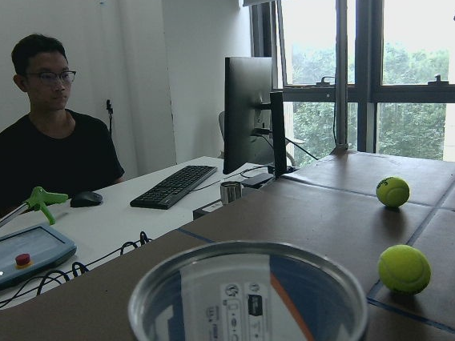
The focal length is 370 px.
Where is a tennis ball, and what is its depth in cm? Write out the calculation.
Position in the image: (404, 266)
Opposite edges: (404, 245), (404, 293)
Size in pixels = 293 − 245 = 48 px
Physical size ≈ 6.3 cm
Distance from the camera = focal length × physical size ÷ size in pixels = 370 × 6.3 ÷ 48 = 48.6 cm
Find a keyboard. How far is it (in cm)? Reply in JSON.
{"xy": [162, 196], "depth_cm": 124.7}
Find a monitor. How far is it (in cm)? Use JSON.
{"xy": [249, 142], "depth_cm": 118.0}
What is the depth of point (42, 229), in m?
1.019
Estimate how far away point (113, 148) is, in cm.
160.1
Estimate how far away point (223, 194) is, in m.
0.994
